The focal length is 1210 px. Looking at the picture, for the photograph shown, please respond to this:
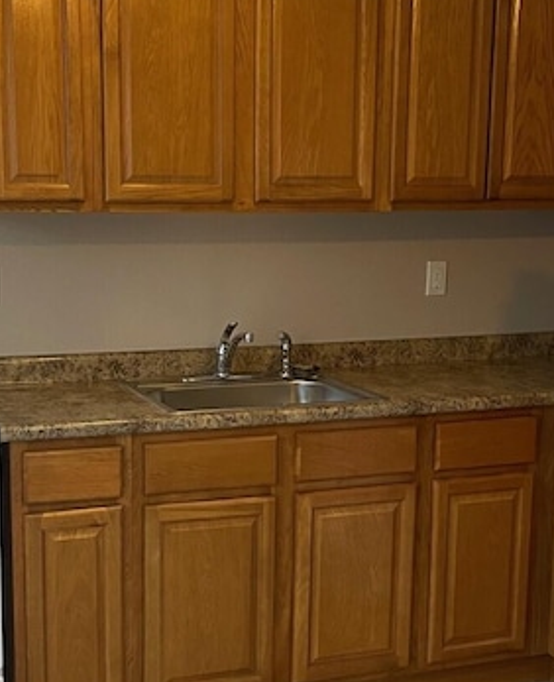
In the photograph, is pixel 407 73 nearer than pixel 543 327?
Yes

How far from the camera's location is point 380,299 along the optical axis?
3.86 meters

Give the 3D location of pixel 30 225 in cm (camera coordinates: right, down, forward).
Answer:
(-70, -33, 342)

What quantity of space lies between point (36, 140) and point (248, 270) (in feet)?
2.79

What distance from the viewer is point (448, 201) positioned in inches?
140

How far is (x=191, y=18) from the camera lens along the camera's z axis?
10.5ft

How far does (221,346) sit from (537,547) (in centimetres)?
110

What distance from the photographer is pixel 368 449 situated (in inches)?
129

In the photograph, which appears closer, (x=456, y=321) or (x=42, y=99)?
(x=42, y=99)

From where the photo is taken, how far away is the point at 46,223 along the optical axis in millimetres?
3431

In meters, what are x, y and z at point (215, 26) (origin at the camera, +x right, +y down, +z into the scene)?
(-0.17, -0.83, 3.23)

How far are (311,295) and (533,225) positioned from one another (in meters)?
0.82

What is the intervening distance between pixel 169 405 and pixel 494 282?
1194mm

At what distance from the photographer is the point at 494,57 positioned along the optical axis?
11.6ft

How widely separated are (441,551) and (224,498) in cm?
69

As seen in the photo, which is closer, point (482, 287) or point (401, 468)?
point (401, 468)

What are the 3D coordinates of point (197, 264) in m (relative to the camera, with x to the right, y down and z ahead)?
(-0.24, -0.23, 3.62)

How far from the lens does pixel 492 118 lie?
356cm

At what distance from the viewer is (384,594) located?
11.1 feet

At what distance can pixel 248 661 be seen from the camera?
128 inches

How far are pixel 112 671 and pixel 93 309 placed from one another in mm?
1041
